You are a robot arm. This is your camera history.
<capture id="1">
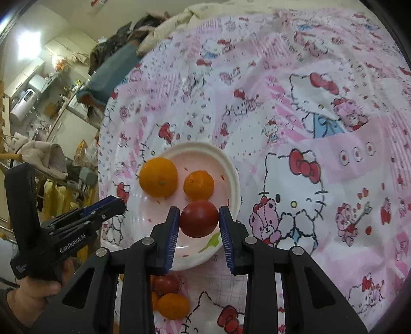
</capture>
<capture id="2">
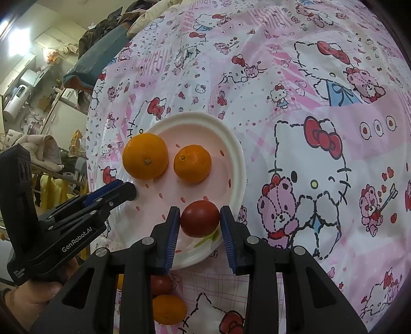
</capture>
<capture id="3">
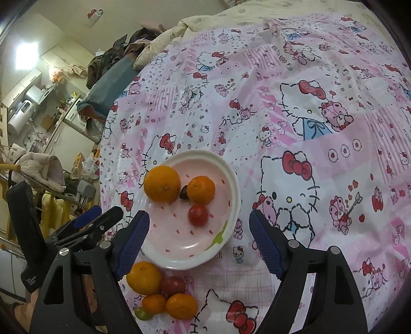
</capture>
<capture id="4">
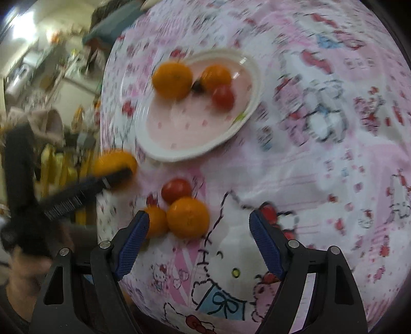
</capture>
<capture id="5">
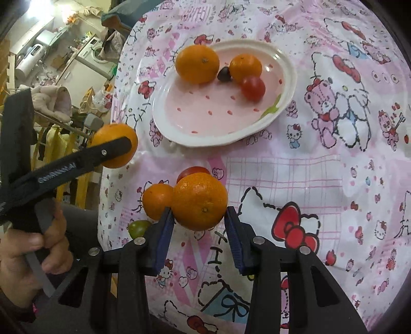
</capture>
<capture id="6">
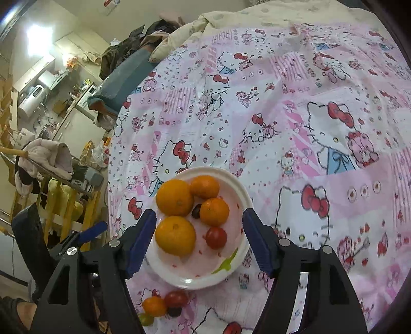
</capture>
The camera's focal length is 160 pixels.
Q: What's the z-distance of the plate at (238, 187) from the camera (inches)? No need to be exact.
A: roughly 9 in
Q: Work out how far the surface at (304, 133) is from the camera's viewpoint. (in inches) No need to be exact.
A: roughly 8 in
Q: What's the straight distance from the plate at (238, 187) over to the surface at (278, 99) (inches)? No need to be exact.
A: roughly 7 in
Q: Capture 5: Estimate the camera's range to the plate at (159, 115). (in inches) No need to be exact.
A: roughly 8 in
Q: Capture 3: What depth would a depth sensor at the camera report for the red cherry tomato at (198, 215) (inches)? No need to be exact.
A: roughly 9 in
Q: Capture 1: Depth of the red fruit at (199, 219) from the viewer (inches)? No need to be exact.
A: roughly 4 in
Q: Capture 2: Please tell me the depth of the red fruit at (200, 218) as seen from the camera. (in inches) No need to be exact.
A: roughly 4 in
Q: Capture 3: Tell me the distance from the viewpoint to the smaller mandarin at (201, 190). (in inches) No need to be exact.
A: roughly 9 in
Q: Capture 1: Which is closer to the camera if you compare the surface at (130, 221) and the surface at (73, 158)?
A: the surface at (130, 221)
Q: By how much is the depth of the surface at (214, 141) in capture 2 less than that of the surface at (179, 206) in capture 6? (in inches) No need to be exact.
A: 2 in
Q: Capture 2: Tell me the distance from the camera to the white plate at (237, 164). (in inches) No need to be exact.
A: roughly 6 in
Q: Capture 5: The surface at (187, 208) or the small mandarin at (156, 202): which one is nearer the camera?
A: the surface at (187, 208)
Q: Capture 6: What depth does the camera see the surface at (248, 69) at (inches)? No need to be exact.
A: roughly 13 in
